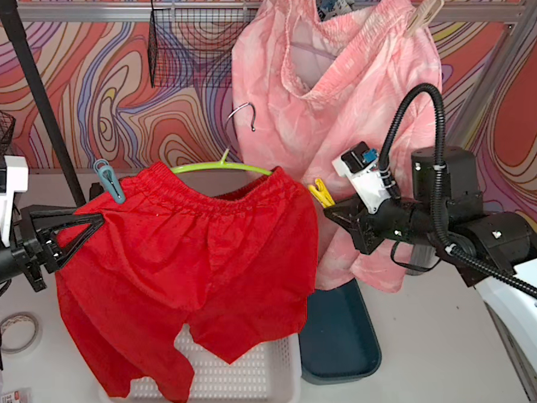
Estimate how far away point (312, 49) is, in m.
0.73
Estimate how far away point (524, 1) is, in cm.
90.5
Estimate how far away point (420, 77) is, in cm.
54.7
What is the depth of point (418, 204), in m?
0.57
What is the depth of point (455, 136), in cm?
116.4
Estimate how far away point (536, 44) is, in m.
0.91
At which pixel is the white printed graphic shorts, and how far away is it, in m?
(338, 0), 0.757 m
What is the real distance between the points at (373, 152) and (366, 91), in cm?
8.4
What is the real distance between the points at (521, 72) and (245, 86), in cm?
62.7
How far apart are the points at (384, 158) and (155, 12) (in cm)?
56.9
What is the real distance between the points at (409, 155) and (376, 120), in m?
0.10
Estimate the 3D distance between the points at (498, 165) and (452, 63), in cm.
25.9
